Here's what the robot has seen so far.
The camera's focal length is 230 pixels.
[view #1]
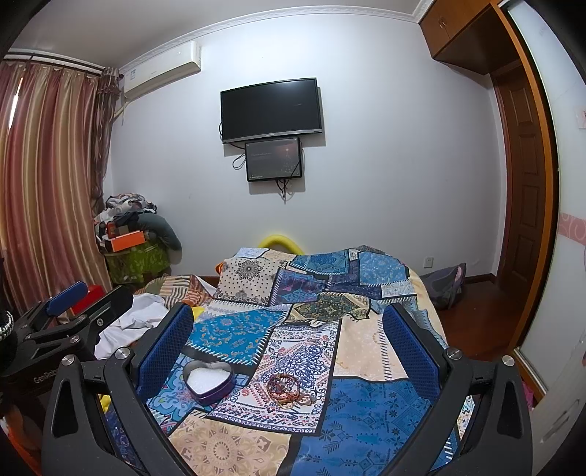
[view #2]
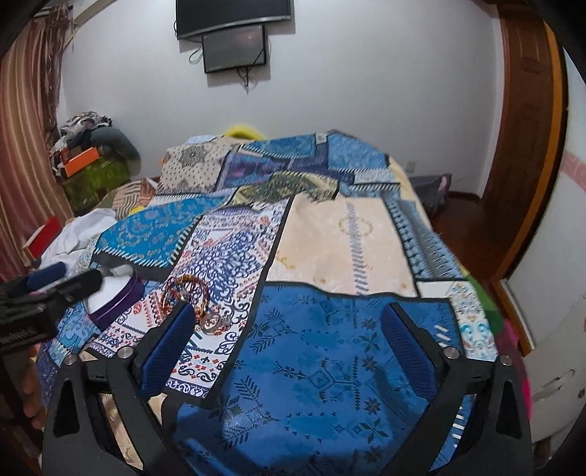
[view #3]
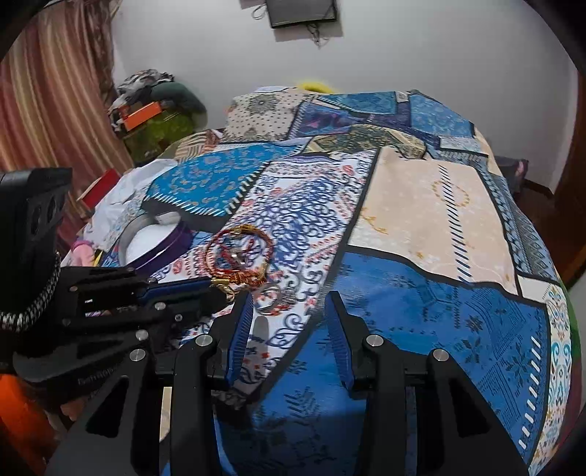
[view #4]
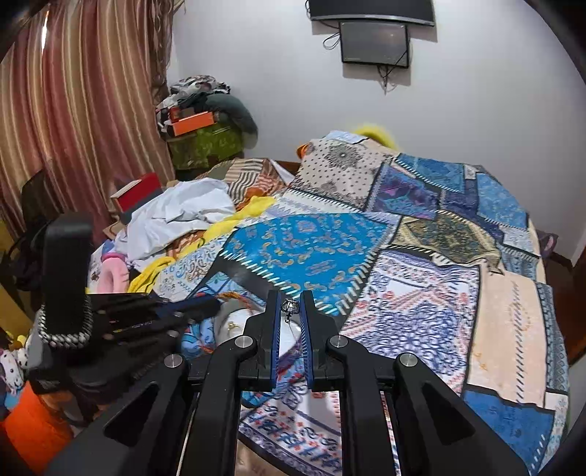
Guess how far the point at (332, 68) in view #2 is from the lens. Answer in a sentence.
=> Measured from the camera, the point at (332, 68) in view #2 is 3.5ft away.
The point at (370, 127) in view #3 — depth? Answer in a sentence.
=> The z-distance from the camera to the point at (370, 127) in view #3 is 1.4ft.
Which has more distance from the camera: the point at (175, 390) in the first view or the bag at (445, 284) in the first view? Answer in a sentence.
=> From the camera's viewpoint, the farther of the bag at (445, 284) in the first view and the point at (175, 390) in the first view is the bag at (445, 284) in the first view.
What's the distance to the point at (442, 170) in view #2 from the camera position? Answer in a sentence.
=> Along the camera's viewing axis, the point at (442, 170) in view #2 is 4.8ft out.
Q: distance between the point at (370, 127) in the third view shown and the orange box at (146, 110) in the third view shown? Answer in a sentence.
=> A straight line from the point at (370, 127) in the third view shown to the orange box at (146, 110) in the third view shown would be 4.8ft long.
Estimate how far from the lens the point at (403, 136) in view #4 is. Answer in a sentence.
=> The point at (403, 136) in view #4 sits 3.7ft from the camera.
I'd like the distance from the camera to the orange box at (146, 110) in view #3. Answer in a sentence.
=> Relative to the camera, the orange box at (146, 110) in view #3 sits at a depth of 3.7ft.
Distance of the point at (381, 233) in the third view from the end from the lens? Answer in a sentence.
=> The point at (381, 233) in the third view from the end is at a depth of 1.0ft.
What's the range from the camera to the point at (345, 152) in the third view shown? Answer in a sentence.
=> The photo places the point at (345, 152) in the third view shown at a depth of 1.2ft.
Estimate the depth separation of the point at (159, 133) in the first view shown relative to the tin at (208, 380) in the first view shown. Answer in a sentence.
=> How much farther the point at (159, 133) in the first view shown is than the tin at (208, 380) in the first view shown from the camera: 4.2ft.
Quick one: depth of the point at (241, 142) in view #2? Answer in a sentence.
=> The estimated depth of the point at (241, 142) in view #2 from the camera is 2.5ft.
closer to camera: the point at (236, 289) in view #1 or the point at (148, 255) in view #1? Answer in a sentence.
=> Checking the point at (236, 289) in view #1 against the point at (148, 255) in view #1, the one with less depth is the point at (236, 289) in view #1.
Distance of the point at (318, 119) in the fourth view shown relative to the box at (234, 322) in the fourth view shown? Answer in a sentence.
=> The distance from the box at (234, 322) in the fourth view shown to the point at (318, 119) in the fourth view shown is 4.8ft.
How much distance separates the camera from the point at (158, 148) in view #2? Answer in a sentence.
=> From where the picture was taken, the point at (158, 148) in view #2 is about 4.7ft away.
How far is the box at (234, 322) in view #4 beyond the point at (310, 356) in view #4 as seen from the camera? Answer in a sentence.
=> The difference in camera distance, the box at (234, 322) in view #4 minus the point at (310, 356) in view #4, is 0.6ft.
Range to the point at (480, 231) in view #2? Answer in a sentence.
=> From where the picture was taken, the point at (480, 231) in view #2 is about 4.1ft away.
